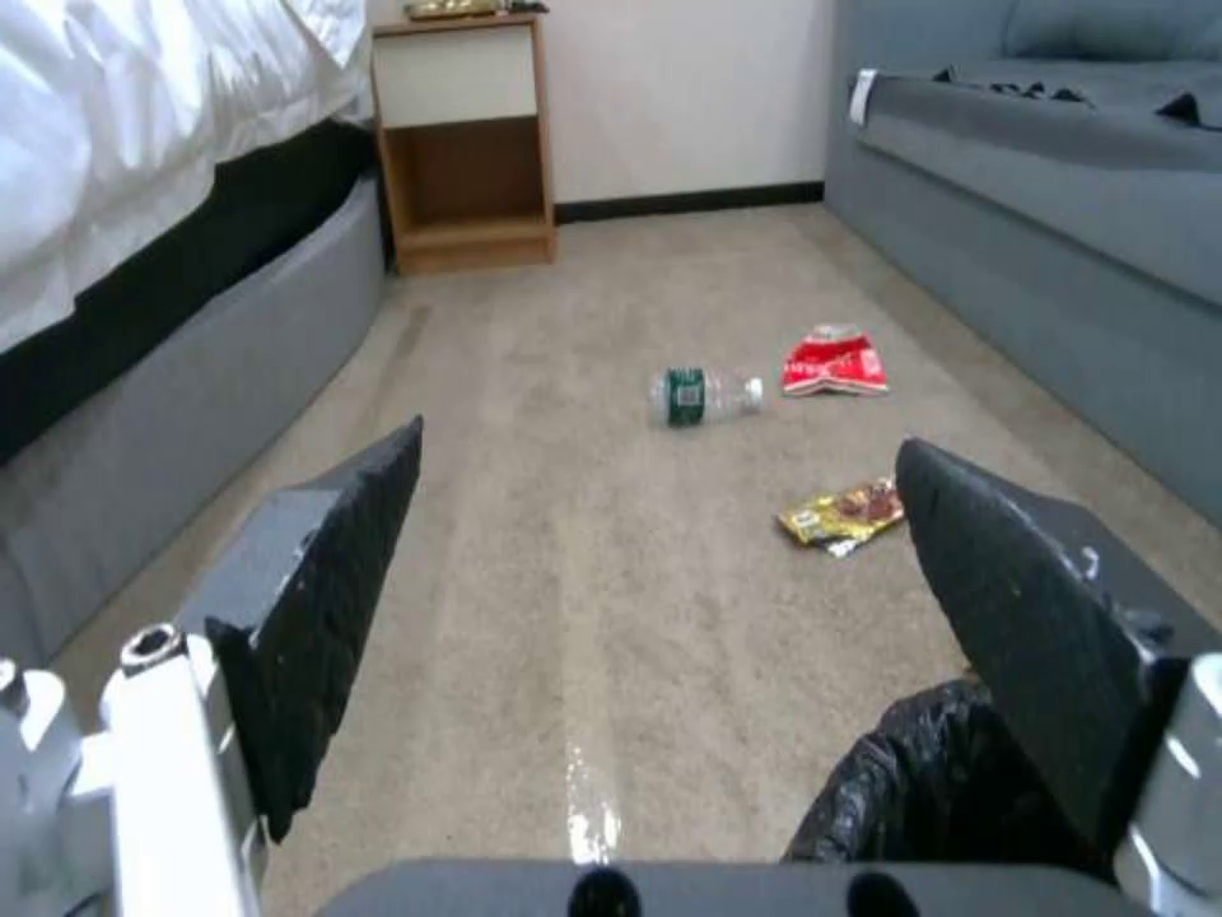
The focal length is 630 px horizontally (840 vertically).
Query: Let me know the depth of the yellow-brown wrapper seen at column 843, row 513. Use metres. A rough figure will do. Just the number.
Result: 0.77
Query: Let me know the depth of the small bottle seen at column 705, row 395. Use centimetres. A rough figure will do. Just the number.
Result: 95
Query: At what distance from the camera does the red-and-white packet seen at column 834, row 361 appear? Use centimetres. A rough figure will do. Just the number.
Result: 103
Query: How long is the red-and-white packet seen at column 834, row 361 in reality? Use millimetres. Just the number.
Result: 156
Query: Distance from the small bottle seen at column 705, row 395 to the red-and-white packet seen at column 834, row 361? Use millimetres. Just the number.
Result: 245
